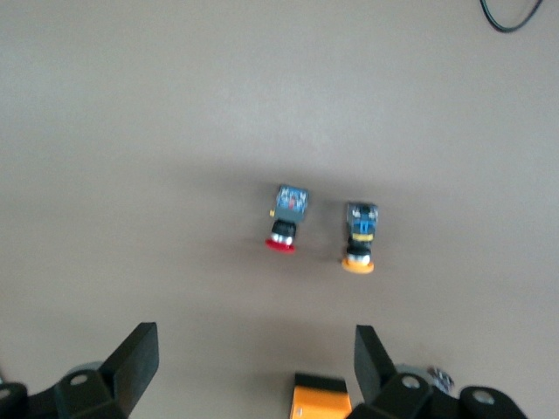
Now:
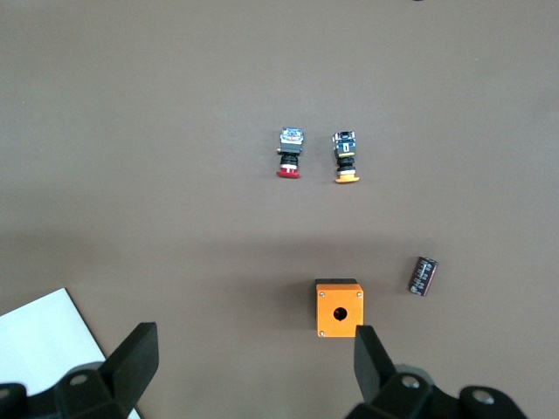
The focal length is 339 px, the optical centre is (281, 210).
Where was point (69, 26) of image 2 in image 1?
out of view
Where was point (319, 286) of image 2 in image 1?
[297, 393]
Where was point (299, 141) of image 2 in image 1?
[301, 208]
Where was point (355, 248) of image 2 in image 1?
[351, 344]
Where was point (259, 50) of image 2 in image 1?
[267, 69]
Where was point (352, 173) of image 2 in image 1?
[366, 260]
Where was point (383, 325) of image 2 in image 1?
out of view
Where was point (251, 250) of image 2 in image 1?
[220, 327]
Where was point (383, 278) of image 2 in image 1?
hidden
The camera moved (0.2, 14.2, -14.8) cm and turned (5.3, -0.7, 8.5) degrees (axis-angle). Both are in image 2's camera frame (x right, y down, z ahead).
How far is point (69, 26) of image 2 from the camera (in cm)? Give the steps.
Same point in image 1: out of view, so can't triangulate
Estimated depth ≈ 56.3 cm
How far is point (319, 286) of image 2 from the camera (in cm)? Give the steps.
Same point in image 1: (297, 393)
Lens distortion: small
Corrected for the turn = (297, 393) rotated by (-5.3, 0.7, -8.5) degrees = (333, 431)
Parallax in y = 431 − 286 = 145 px
Pixels from centre = 431 − 210 = 221 px
Depth = (focal length × move down − pixels from centre × move ahead) ÷ parallax = (339 × 14.2 − 221 × (-14.8)) ÷ 145 = (4813.8 − (-3270.8)) ÷ 145 = 8084.6 ÷ 145 = 55.8 cm
